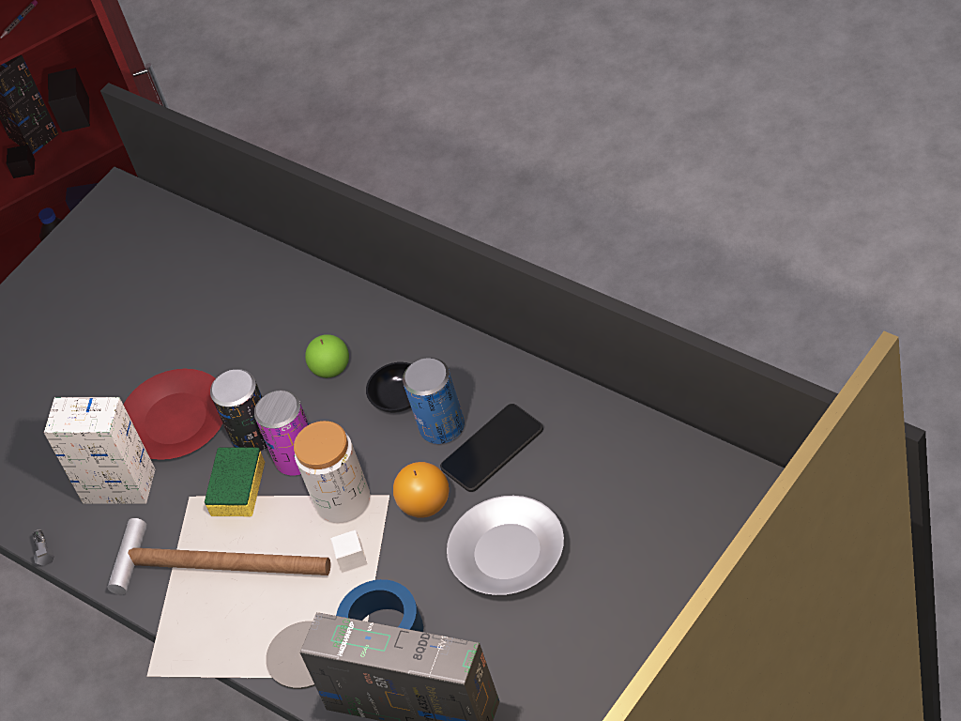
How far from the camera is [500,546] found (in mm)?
3118

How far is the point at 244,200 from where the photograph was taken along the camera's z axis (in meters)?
3.622

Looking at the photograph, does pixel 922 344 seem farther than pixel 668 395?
Yes

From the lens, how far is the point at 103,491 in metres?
3.269

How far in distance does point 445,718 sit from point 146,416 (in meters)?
0.740

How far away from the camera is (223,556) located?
3.165 metres

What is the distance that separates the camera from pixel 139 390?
339.6cm

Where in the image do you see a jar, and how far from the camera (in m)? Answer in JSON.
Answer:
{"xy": [331, 471], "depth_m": 3.100}

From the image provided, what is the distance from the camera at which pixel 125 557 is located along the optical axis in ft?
10.481

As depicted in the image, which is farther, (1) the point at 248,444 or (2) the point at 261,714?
(2) the point at 261,714

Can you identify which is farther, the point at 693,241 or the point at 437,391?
the point at 693,241

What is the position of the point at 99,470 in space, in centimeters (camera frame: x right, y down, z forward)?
(-53.6, 15.5, 322.7)

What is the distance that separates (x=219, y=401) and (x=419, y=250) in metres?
0.393

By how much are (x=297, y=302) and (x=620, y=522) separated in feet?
2.168

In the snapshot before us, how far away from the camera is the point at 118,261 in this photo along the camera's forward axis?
11.777ft

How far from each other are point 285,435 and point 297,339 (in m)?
0.272

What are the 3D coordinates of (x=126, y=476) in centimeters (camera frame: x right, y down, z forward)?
(-49.8, 16.3, 323.0)

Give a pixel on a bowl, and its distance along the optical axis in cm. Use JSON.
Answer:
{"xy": [388, 389], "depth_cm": 332.5}

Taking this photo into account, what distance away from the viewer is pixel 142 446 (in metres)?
3.266
